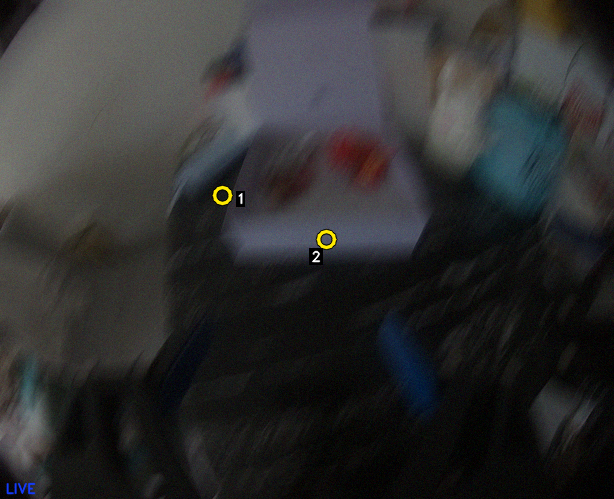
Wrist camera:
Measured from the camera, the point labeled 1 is 370 mm away.
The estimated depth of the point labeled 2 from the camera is 262 mm.
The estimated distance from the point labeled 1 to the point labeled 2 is 206 mm.
